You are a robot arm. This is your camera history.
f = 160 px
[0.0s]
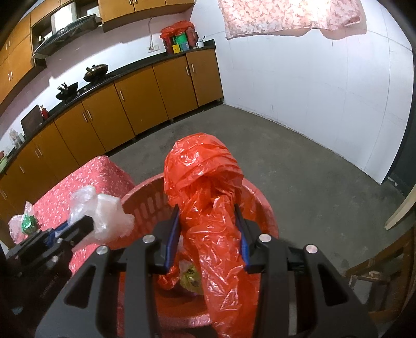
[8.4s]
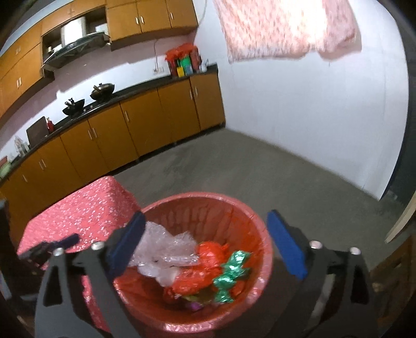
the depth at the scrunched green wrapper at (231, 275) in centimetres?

22.3 centimeters

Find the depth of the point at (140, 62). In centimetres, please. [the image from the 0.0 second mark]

159.3 centimeters

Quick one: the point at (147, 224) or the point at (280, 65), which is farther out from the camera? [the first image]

the point at (280, 65)

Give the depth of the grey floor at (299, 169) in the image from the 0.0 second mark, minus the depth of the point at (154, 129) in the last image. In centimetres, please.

-73.6 centimeters

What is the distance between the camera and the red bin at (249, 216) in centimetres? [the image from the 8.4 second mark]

26.5 centimeters

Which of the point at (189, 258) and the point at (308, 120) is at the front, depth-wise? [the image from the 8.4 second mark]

the point at (189, 258)

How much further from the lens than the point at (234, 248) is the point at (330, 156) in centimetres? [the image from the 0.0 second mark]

81.4 centimeters

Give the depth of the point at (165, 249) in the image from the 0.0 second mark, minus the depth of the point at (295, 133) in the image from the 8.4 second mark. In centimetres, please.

-110.2 centimeters

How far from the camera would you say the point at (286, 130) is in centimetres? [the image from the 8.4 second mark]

124.9 centimeters

